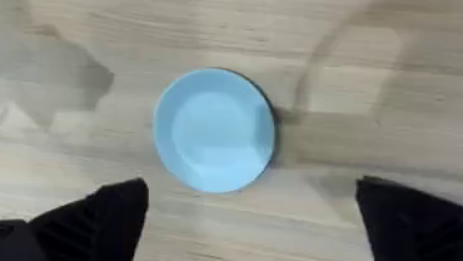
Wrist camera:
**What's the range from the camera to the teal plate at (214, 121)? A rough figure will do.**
42 centimeters

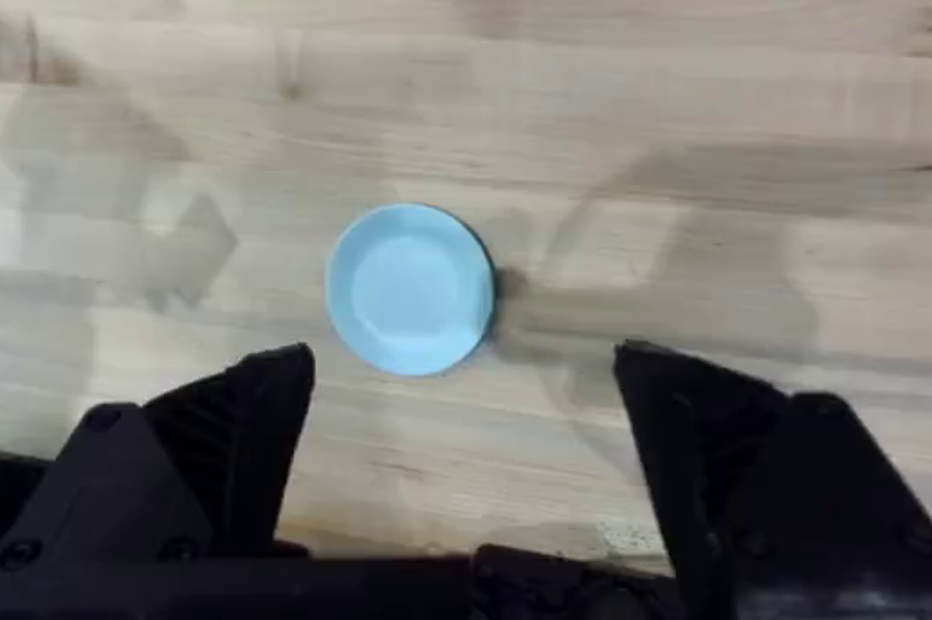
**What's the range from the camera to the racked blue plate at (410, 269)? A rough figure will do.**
44 centimeters

